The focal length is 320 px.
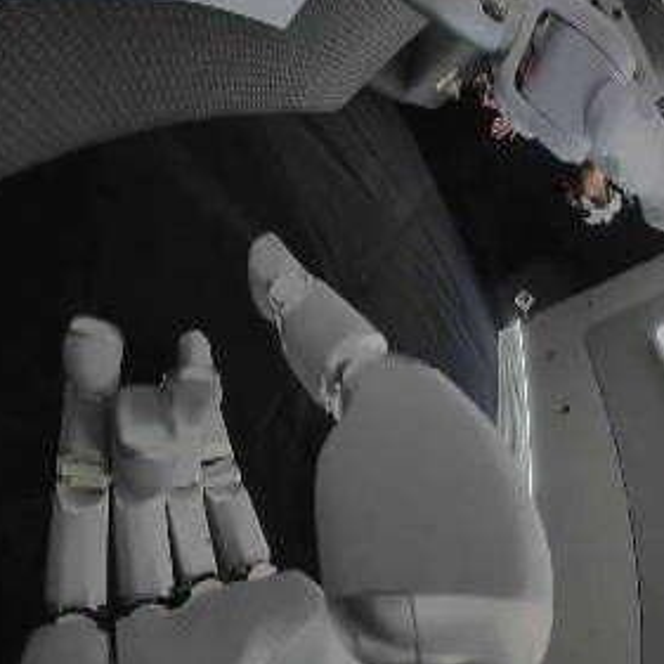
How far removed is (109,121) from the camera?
0.769ft

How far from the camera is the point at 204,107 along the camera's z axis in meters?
0.352

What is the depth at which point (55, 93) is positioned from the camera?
0.514 ft

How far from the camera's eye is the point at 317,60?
463mm

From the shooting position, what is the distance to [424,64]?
4.229 feet

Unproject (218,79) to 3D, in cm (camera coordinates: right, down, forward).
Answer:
(-12.1, -24.4, 32.3)

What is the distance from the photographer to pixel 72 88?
0.551 ft

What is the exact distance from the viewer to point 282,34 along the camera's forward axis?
33.5 centimetres

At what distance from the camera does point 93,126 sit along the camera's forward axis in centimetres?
21.9

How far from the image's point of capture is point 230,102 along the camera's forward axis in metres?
0.391
